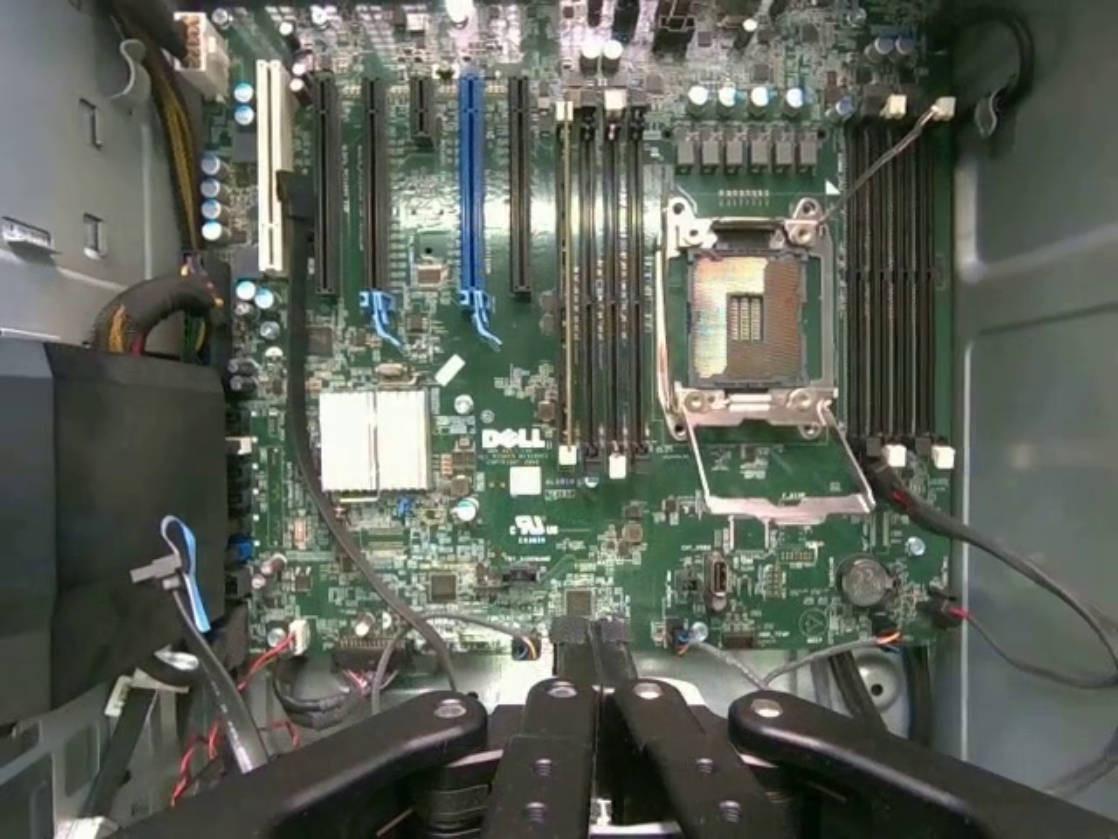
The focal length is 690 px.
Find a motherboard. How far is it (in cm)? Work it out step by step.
Location: (631, 292)
Opposite edges: (234, 328), (950, 321)
Span in the image = sqrt((950 - 234)**2 + (328 - 321)**2) = 716 px
Physical span ~ 30.8 cm
Distance = focal length * physical span / span in the image = 690 * 30.8 / 716 = 29.7 cm
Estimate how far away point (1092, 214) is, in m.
0.22
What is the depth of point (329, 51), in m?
0.29
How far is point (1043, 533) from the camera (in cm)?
24.6
